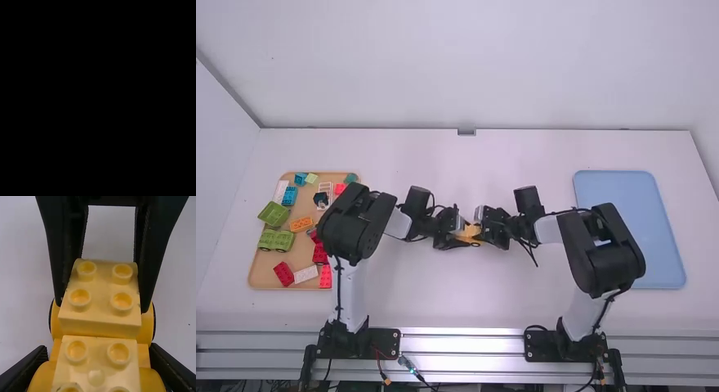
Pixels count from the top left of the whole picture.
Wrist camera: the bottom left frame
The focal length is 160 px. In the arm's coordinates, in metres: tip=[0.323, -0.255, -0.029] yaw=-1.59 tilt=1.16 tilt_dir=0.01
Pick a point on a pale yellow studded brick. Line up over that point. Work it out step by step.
Pale yellow studded brick: pixel (95, 363)
Spot straight below the gripper: (96, 353)
Offset right in the image ≈ 0.001 m
Offset up in the image ≈ -0.015 m
Image right, in the arm's axes = (cos(yaw), sin(yaw)) = (cos(-1.59), sin(-1.59)) = (-0.019, -1.000)
Image up, in the arm's axes = (-sin(yaw), cos(yaw)) = (1.000, -0.019)
Move = offset right * image right + offset up * image up = 0.001 * (-0.019, -1.000) + (-0.015) * (1.000, -0.019) = (-0.015, -0.001) m
Target = tip + move = (0.323, -0.255) + (-0.015, -0.001) = (0.308, -0.256) m
Length of the move = sqrt((-0.015)^2 + (-0.001)^2) = 0.015 m
Lined up to begin with (within 0.02 m)? 0.015 < 0.02, so yes
